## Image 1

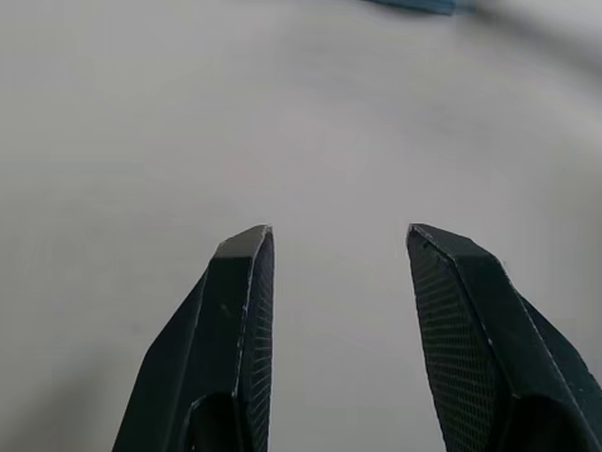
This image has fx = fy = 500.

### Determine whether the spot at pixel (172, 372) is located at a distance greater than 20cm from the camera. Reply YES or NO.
NO

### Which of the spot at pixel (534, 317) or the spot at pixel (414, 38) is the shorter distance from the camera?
Weighing the spot at pixel (534, 317) against the spot at pixel (414, 38) for camera distance, the nearer is the spot at pixel (534, 317).

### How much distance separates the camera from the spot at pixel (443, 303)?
The camera's distance to the spot at pixel (443, 303) comes out to 7.8cm.

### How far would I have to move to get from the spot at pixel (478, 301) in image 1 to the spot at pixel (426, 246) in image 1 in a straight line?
The spot at pixel (426, 246) in image 1 lies at a distance from the spot at pixel (478, 301) in image 1 of about 2.1cm.

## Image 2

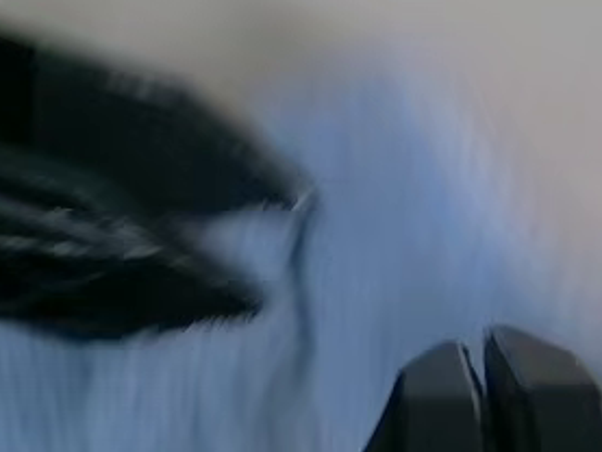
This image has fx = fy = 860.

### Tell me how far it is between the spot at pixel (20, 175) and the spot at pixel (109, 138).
A straight line from the spot at pixel (20, 175) to the spot at pixel (109, 138) would be 3.8cm long.

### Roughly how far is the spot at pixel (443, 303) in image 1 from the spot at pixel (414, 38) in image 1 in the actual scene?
The spot at pixel (443, 303) in image 1 and the spot at pixel (414, 38) in image 1 sit about 26.9cm from each other.

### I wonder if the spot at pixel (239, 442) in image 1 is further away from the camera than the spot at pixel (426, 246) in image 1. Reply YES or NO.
NO

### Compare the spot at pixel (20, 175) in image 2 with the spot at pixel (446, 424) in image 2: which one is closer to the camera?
In the depth comparison of the spot at pixel (20, 175) in image 2 and the spot at pixel (446, 424) in image 2, the closer one is the spot at pixel (446, 424) in image 2.

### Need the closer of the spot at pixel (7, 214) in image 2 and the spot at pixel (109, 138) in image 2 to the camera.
The nearer to the camera, of the spot at pixel (7, 214) in image 2 and the spot at pixel (109, 138) in image 2, is the spot at pixel (7, 214) in image 2.

